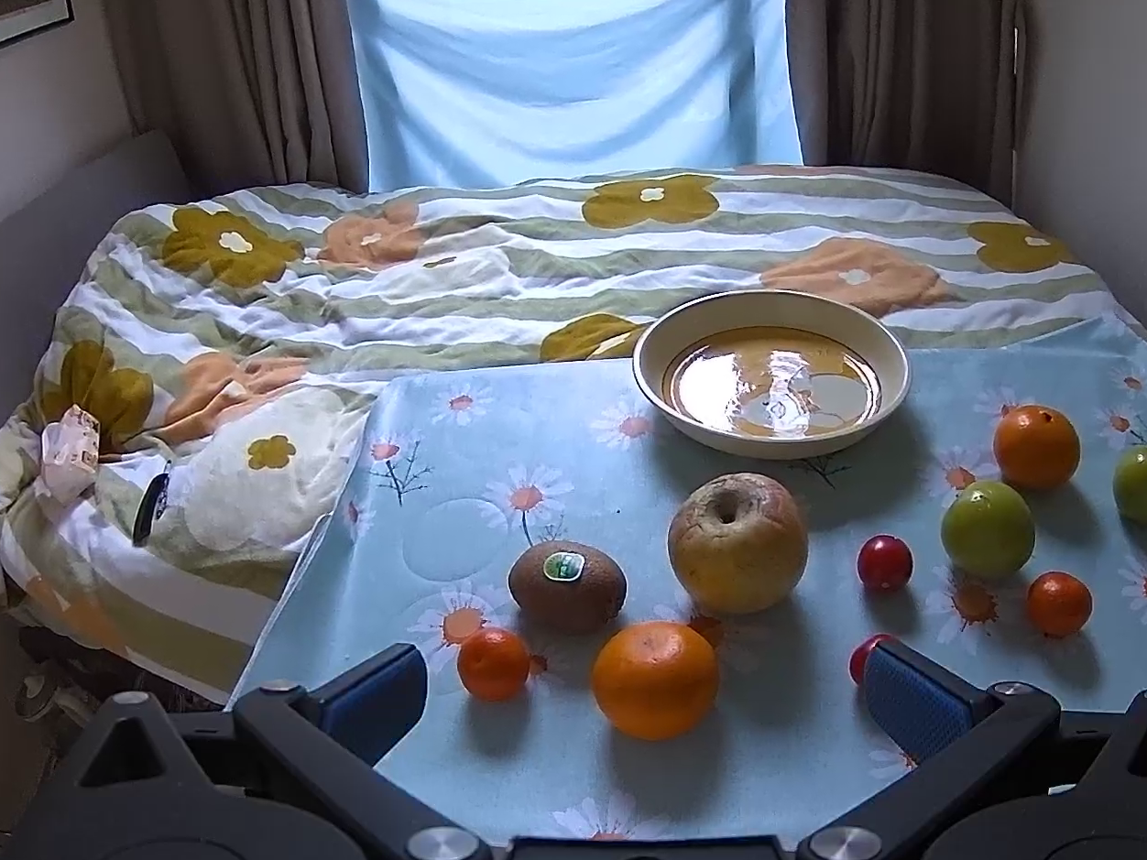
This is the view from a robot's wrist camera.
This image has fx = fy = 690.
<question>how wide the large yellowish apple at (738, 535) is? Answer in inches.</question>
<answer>Close to 2.7in.</answer>
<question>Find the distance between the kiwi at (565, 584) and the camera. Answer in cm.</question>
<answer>Maybe 34.5cm.</answer>
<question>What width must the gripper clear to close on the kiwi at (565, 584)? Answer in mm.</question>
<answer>My estimate is 62mm.</answer>
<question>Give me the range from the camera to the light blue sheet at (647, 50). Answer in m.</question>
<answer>Estimated at 1.448m.</answer>
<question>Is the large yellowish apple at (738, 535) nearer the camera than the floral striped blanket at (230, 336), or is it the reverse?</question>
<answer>The large yellowish apple is closer to the camera.</answer>
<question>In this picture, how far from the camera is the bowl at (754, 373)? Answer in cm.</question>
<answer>51.1cm.</answer>
